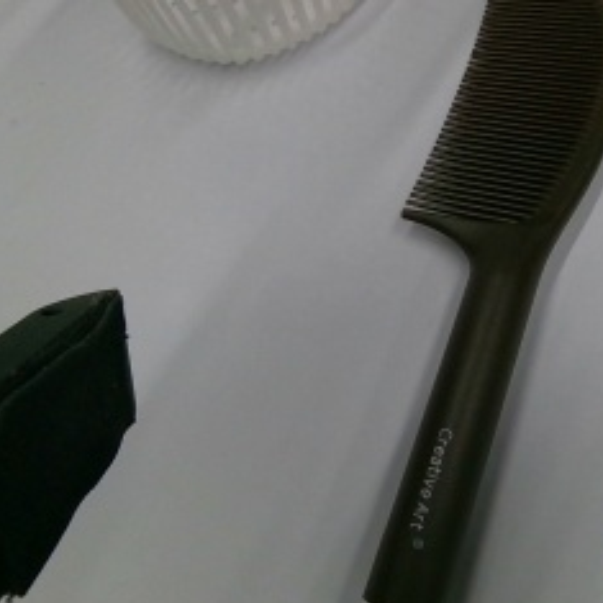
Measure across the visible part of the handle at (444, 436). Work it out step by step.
Physical span ~ 1.7 cm
Edges: (419, 429), (488, 449)
Span in the image = sqrt((488 - 419)**2 + (449 - 429)**2) = 72 px
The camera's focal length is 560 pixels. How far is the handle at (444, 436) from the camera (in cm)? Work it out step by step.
Depth = focal length * physical span / span in the image = 560 * 1.7 / 72 = 13.2 cm
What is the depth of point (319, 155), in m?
0.187
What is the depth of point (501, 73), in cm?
17.9
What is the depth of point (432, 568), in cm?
12.6
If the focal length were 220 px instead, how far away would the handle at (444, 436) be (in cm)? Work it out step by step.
Depth = focal length * physical span / span in the image = 220 * 1.7 / 72 = 5.2 cm
